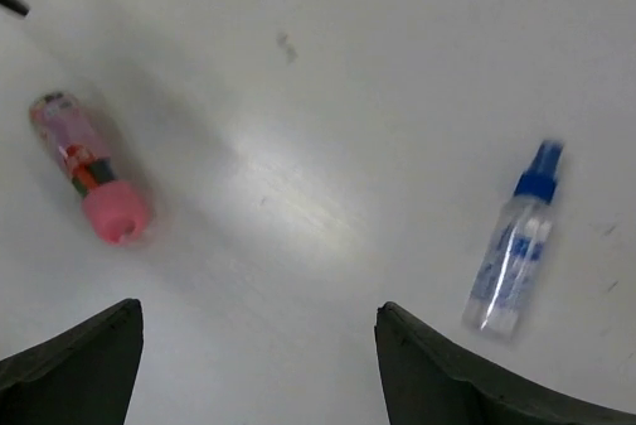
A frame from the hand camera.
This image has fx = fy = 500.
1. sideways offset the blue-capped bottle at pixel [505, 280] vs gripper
14.9 centimeters right.
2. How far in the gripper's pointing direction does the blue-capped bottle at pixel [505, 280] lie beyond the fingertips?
10.4 centimeters.
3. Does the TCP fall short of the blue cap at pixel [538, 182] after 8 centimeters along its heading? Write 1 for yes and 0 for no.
1
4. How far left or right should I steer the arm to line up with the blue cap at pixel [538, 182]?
16.9 centimeters right.
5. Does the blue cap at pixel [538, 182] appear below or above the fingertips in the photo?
Above.
